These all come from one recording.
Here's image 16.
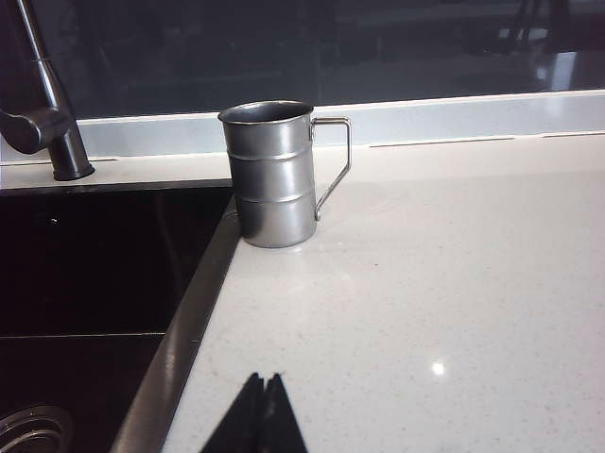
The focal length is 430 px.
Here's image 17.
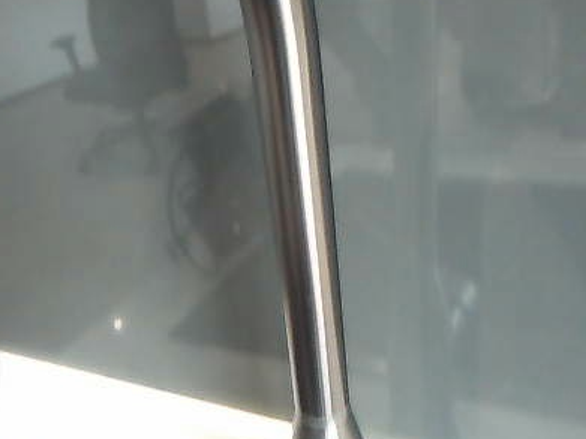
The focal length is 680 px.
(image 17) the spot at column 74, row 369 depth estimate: 18.8 in.
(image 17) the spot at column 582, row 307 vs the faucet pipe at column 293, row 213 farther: The spot at column 582, row 307.
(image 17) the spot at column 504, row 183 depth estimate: 11.4 in.
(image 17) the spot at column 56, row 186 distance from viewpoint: 15.6 in.
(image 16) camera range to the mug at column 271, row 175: 12.7 in.
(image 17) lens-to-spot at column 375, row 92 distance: 11.5 in.
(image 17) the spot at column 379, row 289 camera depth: 13.3 in.
